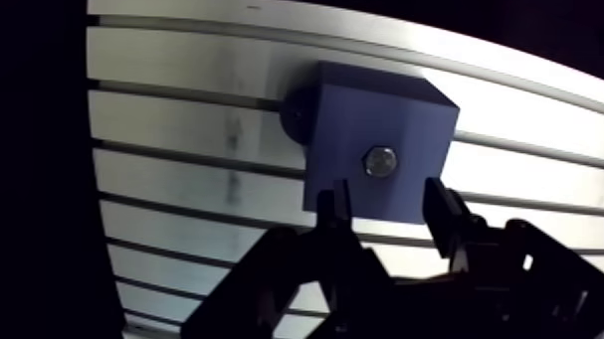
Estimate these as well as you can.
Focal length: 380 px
I'm curious how wide the bolt located at (379, 157) is.
A. 1.8 centimetres
B. 6.0 centimetres
C. 3.3 centimetres
D. 10.9 centimetres
Answer: A.
Estimate depth: the bolt located at (379, 157).
A. 42.1 centimetres
B. 20.2 centimetres
Answer: B.
